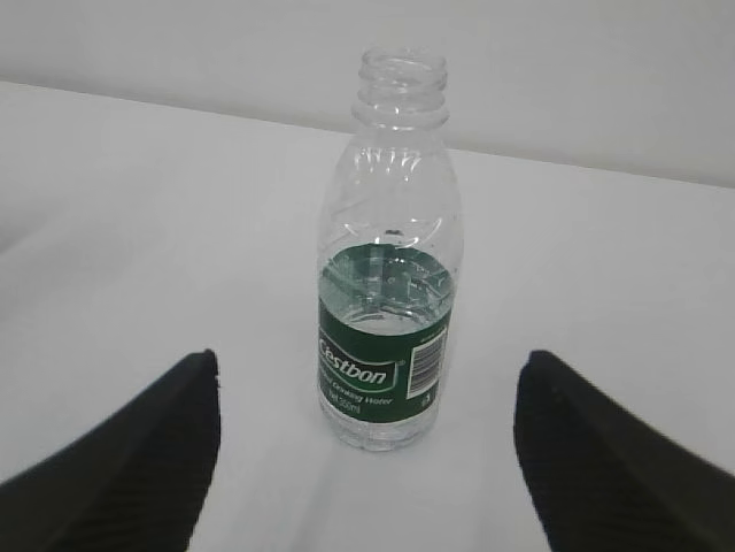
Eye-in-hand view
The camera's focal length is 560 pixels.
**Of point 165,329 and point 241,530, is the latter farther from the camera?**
no

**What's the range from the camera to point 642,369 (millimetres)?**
320 millimeters

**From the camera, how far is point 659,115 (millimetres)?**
476 millimeters

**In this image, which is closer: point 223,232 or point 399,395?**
point 399,395

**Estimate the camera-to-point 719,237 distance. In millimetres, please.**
431 millimeters

